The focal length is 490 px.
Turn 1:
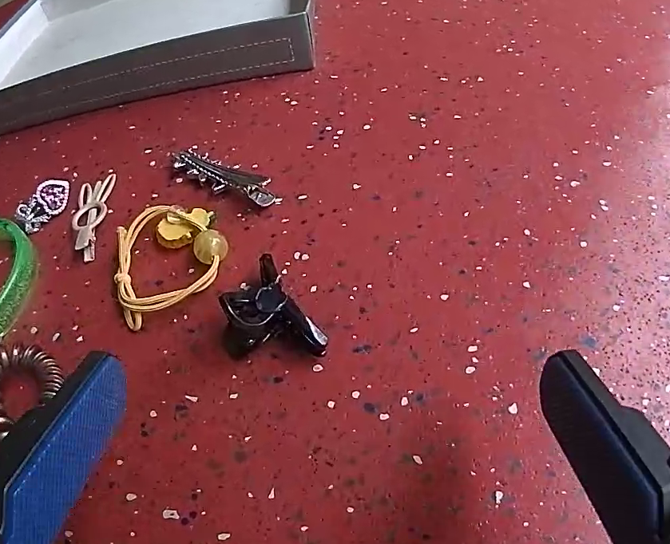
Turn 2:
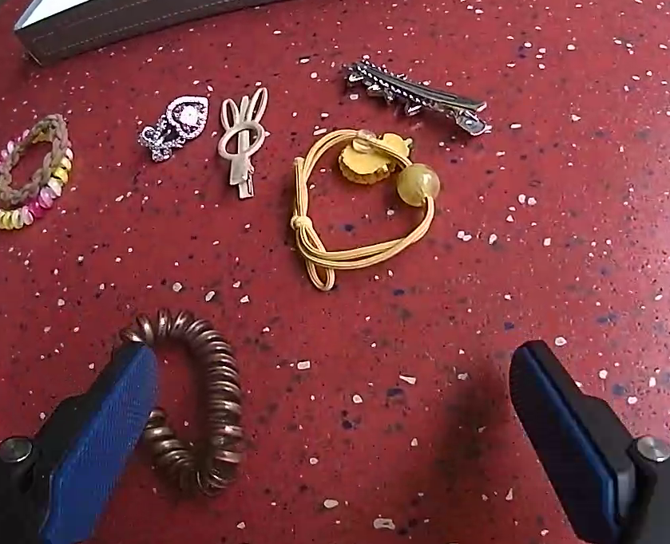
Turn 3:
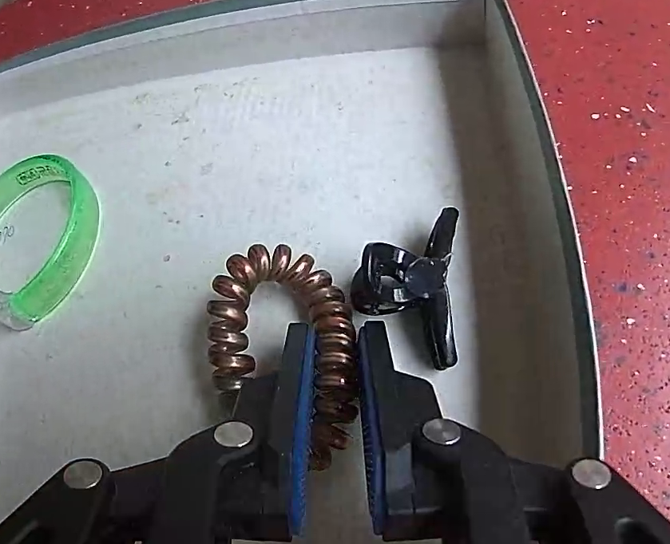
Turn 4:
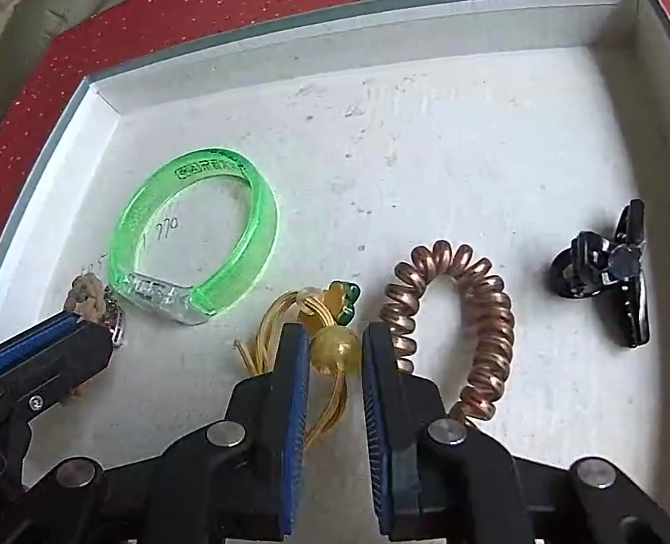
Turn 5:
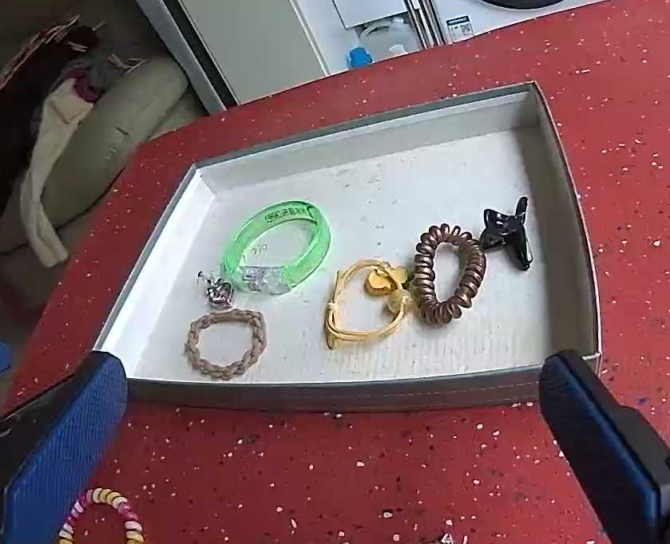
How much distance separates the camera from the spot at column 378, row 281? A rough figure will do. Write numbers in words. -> two hundred seventy-six millimetres
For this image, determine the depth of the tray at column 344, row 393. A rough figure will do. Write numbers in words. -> two hundred nineteen millimetres
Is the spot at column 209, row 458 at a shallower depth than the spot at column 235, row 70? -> yes
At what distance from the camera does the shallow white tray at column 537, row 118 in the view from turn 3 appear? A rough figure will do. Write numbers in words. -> one hundred twenty-one millimetres
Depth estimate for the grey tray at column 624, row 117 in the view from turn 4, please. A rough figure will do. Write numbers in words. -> one hundred fifty-five millimetres
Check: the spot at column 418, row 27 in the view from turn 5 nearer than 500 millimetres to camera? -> no
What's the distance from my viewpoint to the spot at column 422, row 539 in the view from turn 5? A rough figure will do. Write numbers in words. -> one hundred eighty-six millimetres
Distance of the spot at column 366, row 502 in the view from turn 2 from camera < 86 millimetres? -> no
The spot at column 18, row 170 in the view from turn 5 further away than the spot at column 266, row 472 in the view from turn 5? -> yes
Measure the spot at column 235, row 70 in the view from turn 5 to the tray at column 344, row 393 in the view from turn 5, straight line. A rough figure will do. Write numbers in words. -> one thousand ninety-seven millimetres
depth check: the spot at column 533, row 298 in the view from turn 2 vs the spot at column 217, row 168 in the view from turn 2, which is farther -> the spot at column 217, row 168 in the view from turn 2
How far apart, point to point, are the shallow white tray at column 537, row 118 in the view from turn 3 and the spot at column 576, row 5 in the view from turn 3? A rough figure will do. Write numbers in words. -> one hundred twenty millimetres
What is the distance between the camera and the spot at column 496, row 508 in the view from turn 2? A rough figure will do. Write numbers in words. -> one hundred fifteen millimetres
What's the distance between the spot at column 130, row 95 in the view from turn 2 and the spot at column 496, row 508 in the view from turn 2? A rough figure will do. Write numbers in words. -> two hundred thirty-nine millimetres
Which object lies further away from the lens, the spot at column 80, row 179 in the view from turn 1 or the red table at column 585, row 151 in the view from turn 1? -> the spot at column 80, row 179 in the view from turn 1
